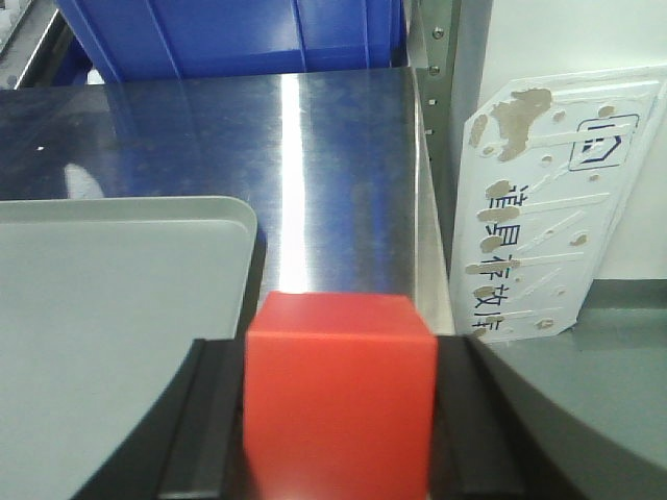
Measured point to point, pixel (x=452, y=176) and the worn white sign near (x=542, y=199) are 15.9 cm apart.
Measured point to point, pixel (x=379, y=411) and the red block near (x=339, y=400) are 0.7 cm apart.
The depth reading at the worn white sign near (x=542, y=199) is 89.5 cm.
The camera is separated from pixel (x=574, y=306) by 111.2 cm.
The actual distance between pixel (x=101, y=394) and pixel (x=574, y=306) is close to 103.5 cm.
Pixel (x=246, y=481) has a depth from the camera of 7.1 cm.
